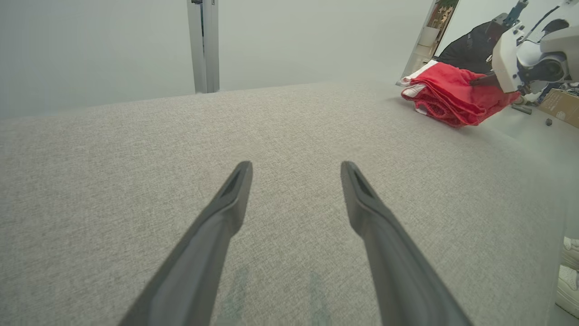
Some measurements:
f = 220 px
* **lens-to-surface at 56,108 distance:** 46.4 cm
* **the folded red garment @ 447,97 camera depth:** 39.9 cm
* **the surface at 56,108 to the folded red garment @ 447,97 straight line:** 81.1 cm
